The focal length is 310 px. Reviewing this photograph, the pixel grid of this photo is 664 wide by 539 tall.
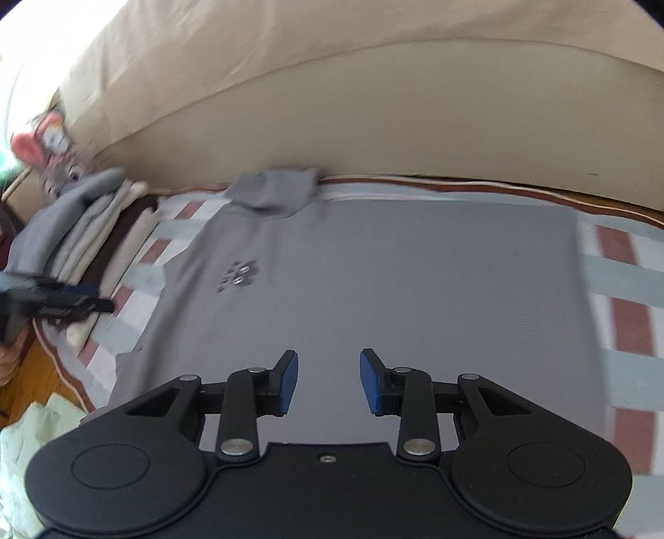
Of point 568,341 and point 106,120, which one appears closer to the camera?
point 568,341

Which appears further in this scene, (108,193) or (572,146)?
(108,193)

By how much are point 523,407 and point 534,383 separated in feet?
0.766

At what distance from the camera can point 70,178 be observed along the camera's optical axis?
2.030 ft

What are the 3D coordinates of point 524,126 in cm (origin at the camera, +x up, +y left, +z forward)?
(23.9, -29.3, 33.5)

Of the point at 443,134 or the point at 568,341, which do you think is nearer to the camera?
the point at 568,341

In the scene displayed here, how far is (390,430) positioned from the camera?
0.260m

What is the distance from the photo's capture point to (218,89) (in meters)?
0.473

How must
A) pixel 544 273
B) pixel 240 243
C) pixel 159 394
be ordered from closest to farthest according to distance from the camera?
pixel 159 394 → pixel 544 273 → pixel 240 243

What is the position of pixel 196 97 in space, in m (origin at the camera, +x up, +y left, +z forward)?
(0.390, 0.258, 0.499)

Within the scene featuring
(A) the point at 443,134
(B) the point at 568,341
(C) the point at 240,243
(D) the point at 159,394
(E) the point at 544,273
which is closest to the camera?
(D) the point at 159,394

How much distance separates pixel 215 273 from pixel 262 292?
0.370ft

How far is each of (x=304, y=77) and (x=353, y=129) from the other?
121mm

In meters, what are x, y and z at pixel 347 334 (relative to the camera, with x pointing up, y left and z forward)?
(-0.049, -0.026, 0.336)

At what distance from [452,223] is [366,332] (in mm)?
202

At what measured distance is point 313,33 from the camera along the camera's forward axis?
0.340 metres

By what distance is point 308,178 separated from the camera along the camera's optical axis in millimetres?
517

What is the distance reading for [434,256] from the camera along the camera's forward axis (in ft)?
1.213

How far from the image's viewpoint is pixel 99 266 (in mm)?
509

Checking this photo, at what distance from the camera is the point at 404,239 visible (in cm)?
40.1

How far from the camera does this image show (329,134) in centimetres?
49.0

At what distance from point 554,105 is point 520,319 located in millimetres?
312

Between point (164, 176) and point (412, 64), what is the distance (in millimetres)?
700
